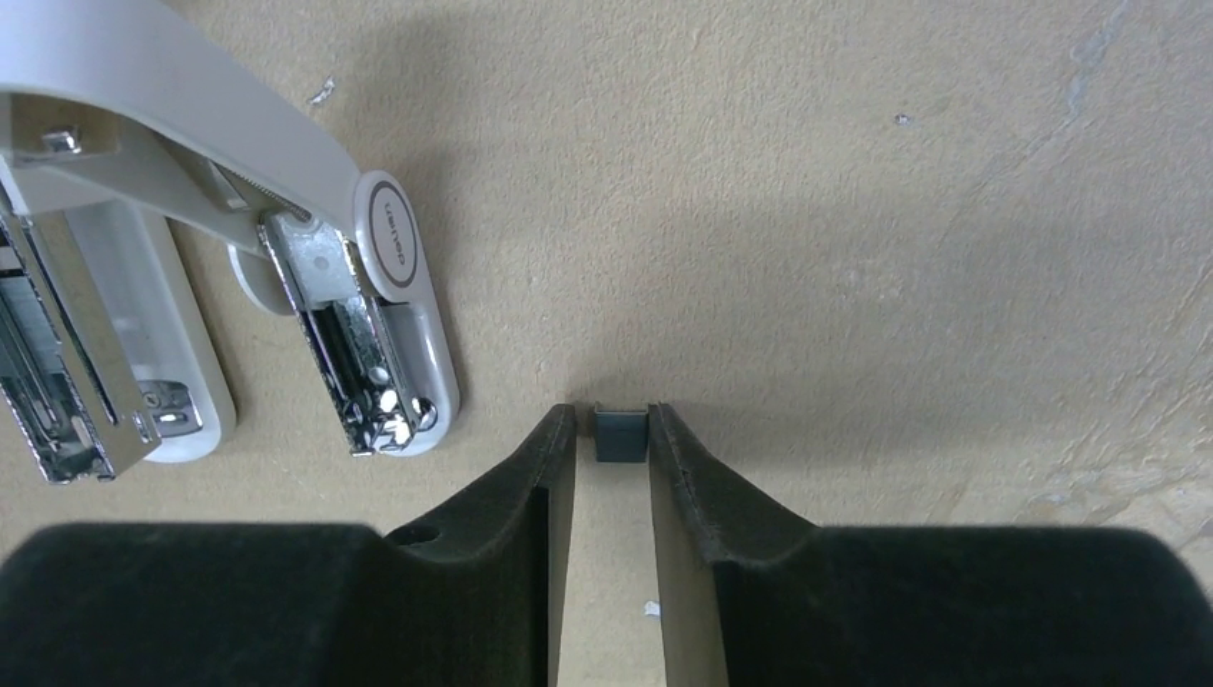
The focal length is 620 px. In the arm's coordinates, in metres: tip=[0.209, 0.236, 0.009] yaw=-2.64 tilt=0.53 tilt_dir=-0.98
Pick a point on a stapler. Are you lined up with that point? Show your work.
Stapler: at (153, 165)
Spot straight below the gripper: (611, 417)
Offset right in the image ≈ -0.063 m
Offset up in the image ≈ 0.061 m
Image right, in the arm's axes = (cos(yaw), sin(yaw)) = (cos(-2.64), sin(-2.64)) = (-0.877, -0.481)
Image up, in the arm's axes = (-sin(yaw), cos(yaw)) = (0.481, -0.877)
Move = offset right * image right + offset up * image up = -0.063 * (-0.877, -0.481) + 0.061 * (0.481, -0.877) = (0.085, -0.023) m
New position = tip + move = (0.209, 0.236) + (0.085, -0.023) = (0.294, 0.213) m
Length of the move = sqrt(0.085^2 + (-0.023)^2) = 0.088 m
Lined up (within 0.02 m)? 0.088 >= 0.02, so no
